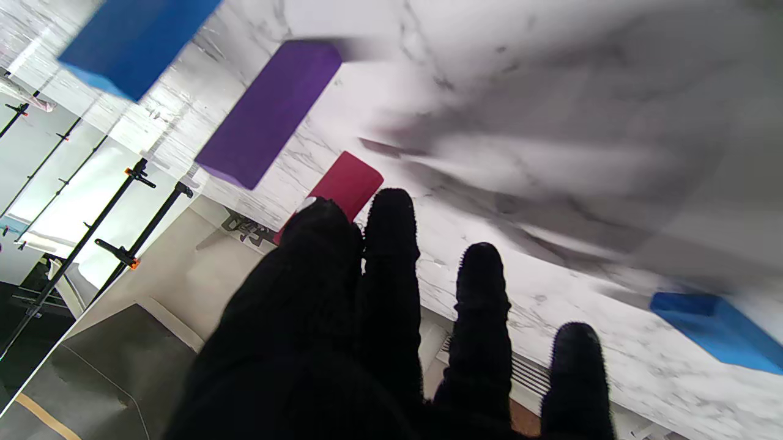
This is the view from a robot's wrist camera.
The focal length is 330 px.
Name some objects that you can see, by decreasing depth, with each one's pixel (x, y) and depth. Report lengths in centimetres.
- blue block: [709, 321]; 10.2 cm
- purple block: [260, 124]; 8.2 cm
- blue block: [125, 47]; 5.5 cm

